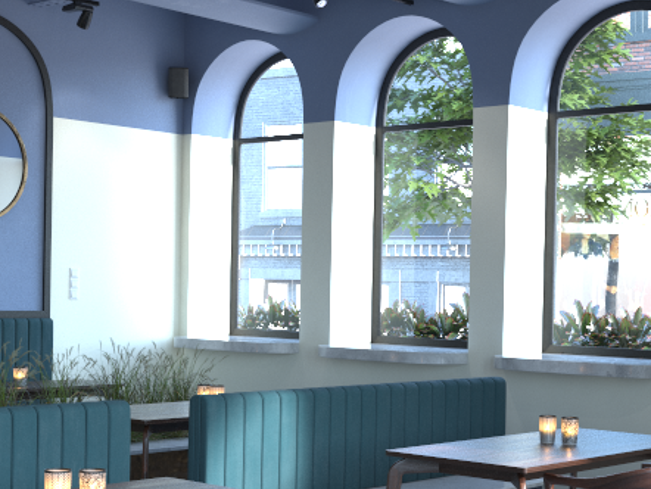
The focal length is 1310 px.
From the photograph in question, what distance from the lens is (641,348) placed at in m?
8.57

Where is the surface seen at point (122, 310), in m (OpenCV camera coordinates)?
(-1.62, 0.53, 10.57)

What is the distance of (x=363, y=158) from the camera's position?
33.2 ft

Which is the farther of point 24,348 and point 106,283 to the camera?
point 106,283

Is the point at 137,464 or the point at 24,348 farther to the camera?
the point at 24,348

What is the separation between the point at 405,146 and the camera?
10031 millimetres

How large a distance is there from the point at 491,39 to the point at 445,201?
1.38 m

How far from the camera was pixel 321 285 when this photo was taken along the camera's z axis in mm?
9893

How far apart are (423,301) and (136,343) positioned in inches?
96.2

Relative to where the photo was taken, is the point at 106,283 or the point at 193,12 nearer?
the point at 193,12

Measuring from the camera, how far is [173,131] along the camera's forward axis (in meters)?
11.0

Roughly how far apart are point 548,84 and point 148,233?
3.58 meters

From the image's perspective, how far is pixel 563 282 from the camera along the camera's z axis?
29.6ft

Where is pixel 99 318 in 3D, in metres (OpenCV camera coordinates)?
(-1.78, 0.59, 10.39)

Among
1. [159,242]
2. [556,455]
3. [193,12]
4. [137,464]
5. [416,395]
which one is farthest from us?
[159,242]

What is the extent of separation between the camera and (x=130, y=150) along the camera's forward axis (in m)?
10.6

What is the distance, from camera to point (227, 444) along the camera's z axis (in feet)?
18.4

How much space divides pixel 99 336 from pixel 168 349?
0.72 meters

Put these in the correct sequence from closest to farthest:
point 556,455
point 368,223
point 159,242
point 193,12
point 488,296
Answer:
point 556,455 < point 488,296 < point 193,12 < point 368,223 < point 159,242

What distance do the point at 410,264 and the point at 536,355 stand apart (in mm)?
1617

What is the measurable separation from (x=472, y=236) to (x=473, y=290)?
1.23ft

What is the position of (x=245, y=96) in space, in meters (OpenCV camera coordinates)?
(-0.68, -1.25, 11.25)

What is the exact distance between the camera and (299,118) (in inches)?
426
